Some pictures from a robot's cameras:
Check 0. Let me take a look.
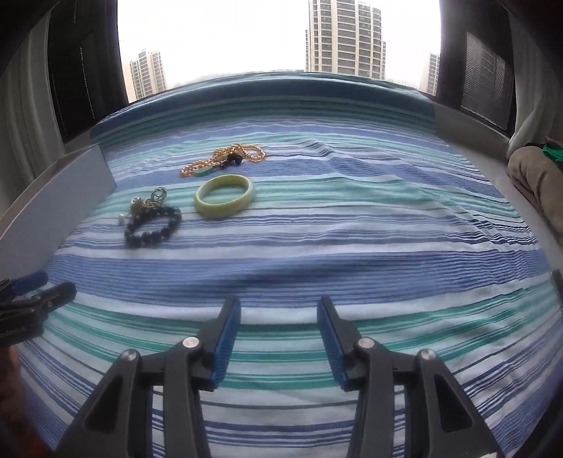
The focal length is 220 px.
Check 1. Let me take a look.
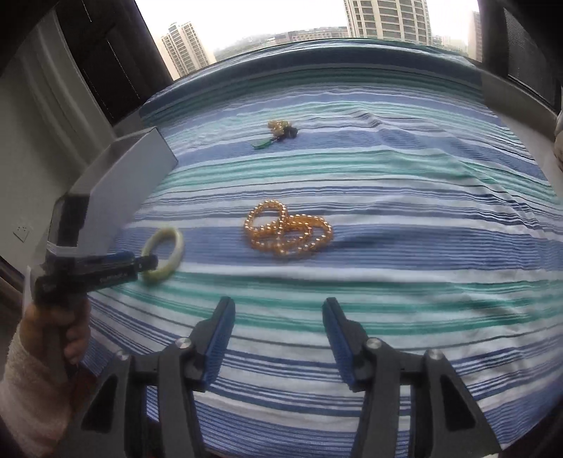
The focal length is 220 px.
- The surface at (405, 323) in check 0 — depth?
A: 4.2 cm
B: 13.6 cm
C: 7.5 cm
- B
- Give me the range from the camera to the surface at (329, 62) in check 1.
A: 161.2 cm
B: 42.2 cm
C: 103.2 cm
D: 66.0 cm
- B
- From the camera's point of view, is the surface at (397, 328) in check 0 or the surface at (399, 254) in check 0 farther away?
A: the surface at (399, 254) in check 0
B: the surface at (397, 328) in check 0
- A
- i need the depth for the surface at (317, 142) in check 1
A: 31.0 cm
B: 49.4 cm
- A
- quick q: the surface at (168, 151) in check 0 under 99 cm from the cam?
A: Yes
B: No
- A
